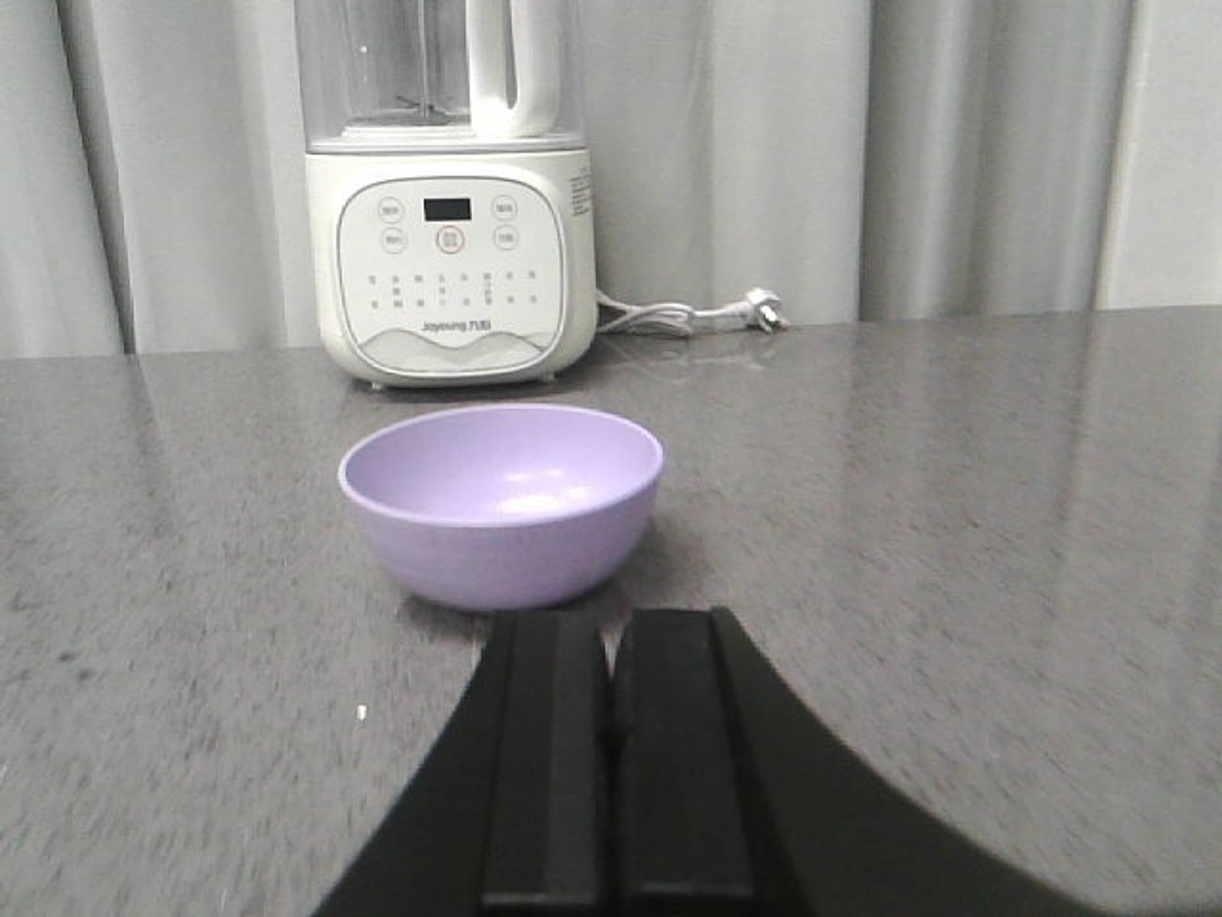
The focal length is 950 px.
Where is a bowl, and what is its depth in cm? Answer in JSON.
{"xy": [451, 476], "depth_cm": 43.7}
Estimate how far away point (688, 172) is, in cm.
82.1
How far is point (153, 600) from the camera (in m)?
0.40
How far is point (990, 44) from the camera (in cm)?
83.4
